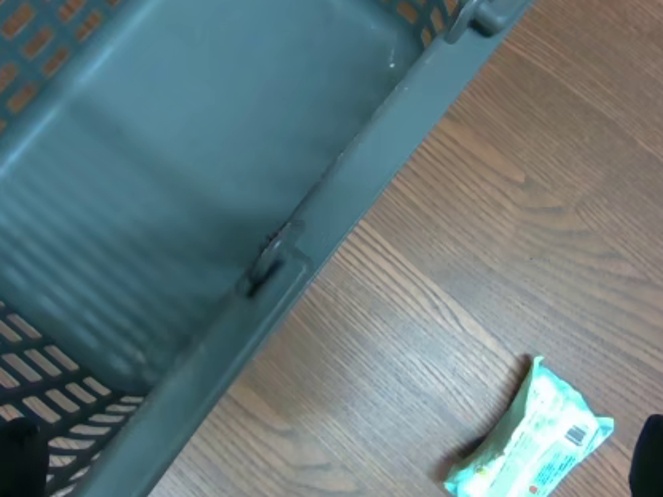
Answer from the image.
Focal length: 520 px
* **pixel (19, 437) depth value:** 8.3 centimeters
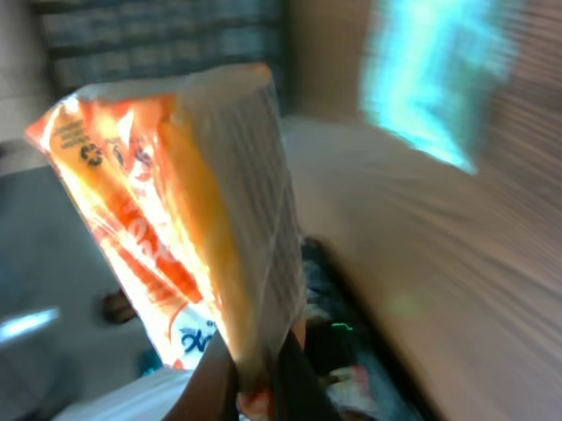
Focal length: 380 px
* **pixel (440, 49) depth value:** 19.6 centimeters
